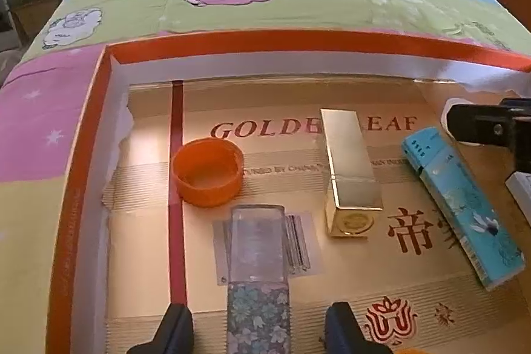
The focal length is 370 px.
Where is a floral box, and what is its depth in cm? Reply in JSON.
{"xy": [258, 342], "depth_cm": 10.6}
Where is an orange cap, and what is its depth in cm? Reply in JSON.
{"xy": [206, 181], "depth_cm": 15.9}
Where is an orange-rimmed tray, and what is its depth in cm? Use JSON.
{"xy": [314, 42], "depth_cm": 19.0}
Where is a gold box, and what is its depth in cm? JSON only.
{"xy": [349, 181], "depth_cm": 13.9}
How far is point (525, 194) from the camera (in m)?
0.154
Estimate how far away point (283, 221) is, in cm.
13.0
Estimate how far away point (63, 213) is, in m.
0.117
